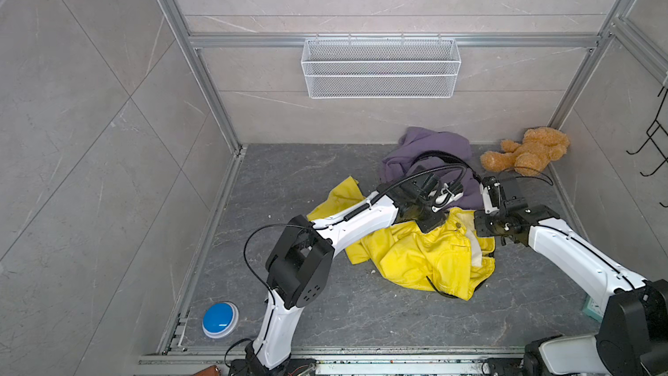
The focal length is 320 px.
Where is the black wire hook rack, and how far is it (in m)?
(659, 140), 0.775 m
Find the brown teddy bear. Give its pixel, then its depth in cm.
(539, 147), 110.9 cm
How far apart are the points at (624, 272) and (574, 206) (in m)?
0.736
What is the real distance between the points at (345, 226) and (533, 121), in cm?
94.3
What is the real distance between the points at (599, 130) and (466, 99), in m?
0.411
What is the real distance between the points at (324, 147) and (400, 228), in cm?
46.9
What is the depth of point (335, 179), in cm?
113.2
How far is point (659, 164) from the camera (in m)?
0.764
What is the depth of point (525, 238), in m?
0.611
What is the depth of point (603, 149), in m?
0.983
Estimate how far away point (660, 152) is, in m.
0.767
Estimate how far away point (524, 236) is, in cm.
61.7
